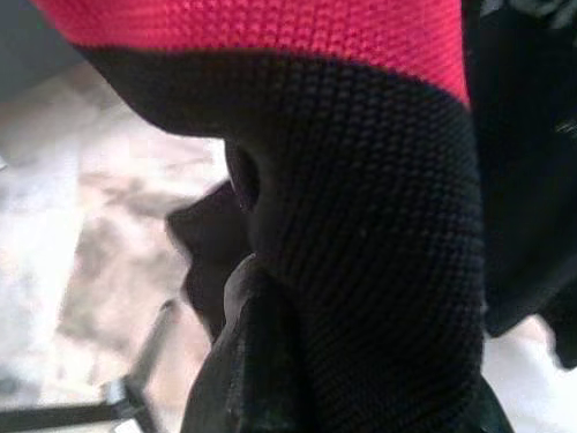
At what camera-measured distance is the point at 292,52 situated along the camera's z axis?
5.5 cm

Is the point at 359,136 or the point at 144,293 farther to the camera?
the point at 144,293

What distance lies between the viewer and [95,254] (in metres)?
0.92

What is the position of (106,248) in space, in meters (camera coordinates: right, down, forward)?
(-0.361, 0.065, 0.926)

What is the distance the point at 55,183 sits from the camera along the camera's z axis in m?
1.01

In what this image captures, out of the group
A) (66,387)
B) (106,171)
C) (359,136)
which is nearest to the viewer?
(359,136)

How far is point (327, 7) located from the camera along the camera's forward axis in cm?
5.5

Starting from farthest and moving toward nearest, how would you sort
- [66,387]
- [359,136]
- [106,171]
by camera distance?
[106,171]
[66,387]
[359,136]

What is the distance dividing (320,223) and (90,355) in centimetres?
89.4

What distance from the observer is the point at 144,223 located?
3.076 ft

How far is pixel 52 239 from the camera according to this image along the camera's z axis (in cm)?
95.5

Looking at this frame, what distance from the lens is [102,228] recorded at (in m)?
0.95

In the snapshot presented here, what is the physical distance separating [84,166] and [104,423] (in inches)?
27.80

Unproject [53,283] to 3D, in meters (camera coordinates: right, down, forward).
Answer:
(-0.463, 0.133, 0.913)

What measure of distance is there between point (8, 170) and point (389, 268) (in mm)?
1195

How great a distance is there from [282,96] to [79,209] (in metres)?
1.02

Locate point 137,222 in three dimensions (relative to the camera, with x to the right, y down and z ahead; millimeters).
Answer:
(-303, 13, 940)

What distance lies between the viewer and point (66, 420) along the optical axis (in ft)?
1.30

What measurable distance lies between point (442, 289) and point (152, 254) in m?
0.90

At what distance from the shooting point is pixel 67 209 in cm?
97.9

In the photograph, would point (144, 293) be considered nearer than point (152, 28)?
No

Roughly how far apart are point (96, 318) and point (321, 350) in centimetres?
89.9
